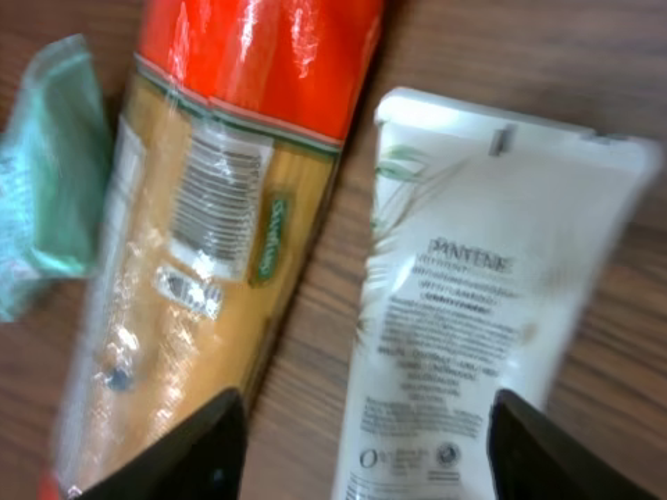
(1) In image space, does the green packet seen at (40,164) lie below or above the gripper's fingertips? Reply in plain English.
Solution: In the picture, the green packet seen at (40,164) is above the gripper's fingertips.
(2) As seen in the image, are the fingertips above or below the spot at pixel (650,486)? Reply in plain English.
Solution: In the image, the fingertips are above the spot at pixel (650,486).
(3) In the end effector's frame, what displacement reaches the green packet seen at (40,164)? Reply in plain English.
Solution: Approximately 0.104 meters to the left, 0.036 meters up and 0.069 meters forward.
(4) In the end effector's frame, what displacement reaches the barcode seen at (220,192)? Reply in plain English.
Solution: Approximately 0.043 meters to the left, 0.031 meters up and 0.054 meters forward.
